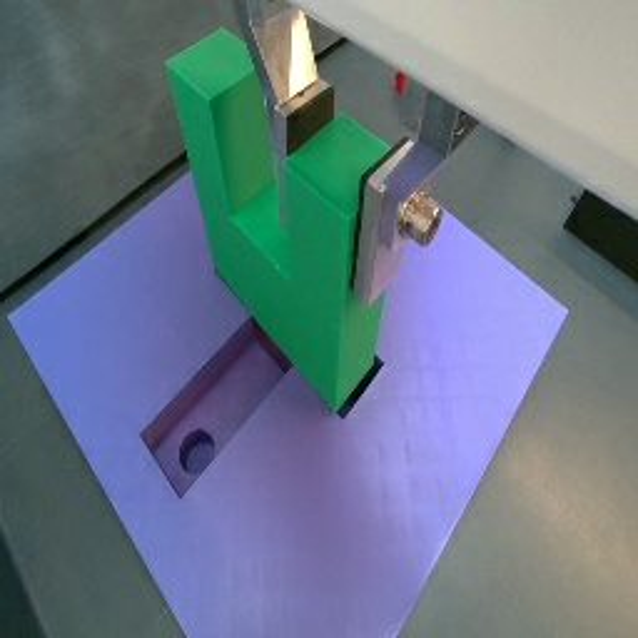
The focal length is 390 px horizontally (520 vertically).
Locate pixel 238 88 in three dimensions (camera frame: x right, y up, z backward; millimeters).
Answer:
(-30, 73, -161)

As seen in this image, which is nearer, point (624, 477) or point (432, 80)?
point (432, 80)

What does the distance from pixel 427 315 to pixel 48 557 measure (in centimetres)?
23.9

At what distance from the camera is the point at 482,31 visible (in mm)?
61

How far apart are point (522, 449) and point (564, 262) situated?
0.14 m

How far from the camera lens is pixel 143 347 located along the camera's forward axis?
0.698 feet

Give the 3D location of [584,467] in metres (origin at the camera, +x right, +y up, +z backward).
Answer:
(0.173, -0.069, -0.245)

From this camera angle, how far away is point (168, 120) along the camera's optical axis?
338mm

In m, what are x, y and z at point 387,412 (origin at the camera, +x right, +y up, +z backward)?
(0.039, -0.035, -0.201)

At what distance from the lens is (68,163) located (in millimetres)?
299

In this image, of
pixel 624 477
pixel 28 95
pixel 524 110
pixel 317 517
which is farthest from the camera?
pixel 28 95

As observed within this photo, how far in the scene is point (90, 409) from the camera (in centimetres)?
19.7

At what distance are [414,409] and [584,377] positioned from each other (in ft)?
0.51

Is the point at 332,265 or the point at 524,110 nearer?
the point at 524,110

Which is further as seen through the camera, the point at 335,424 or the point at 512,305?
the point at 512,305

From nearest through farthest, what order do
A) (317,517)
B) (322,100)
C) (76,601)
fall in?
1. (322,100)
2. (317,517)
3. (76,601)

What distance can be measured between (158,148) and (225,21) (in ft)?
0.37

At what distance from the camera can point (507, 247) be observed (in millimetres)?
320

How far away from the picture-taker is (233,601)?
0.16 m

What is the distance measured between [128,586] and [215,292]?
0.13m

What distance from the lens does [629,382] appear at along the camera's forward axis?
10.65 inches

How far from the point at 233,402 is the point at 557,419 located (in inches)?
8.35

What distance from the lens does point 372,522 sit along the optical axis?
178 millimetres
